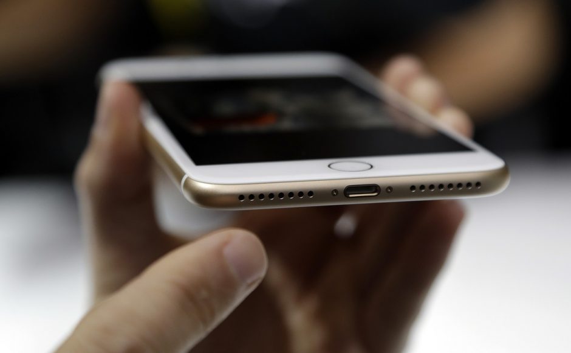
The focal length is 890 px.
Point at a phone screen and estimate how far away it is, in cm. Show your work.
Location: (287, 120)
Opposite edges: (153, 108), (469, 150)
Apparent size = √((469 − 153)² + (150 − 108)²) = 319 px
Real size ≈ 9.0 cm
Depth = focal length × real size / apparent size = 890 × 9.0 / 319 = 25.1 cm
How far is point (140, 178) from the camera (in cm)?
27.2
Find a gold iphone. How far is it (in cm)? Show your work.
Location: (296, 135)
Opposite edges: (102, 74), (506, 171)
Apparent size = √((506 − 102)² + (171 − 74)²) = 415 px
Real size ≈ 11.0 cm
Depth = focal length × real size / apparent size = 890 × 11.0 / 415 = 23.6 cm
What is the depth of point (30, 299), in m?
0.30
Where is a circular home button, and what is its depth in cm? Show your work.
Location: (350, 166)
Opposite edges: (329, 166), (372, 167)
Apparent size = √((372 − 329)² + (167 − 166)²) = 43 px
Real size ≈ 1.0 cm
Depth = focal length × real size / apparent size = 890 × 1.0 / 43 = 20.7 cm
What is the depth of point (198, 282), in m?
0.20
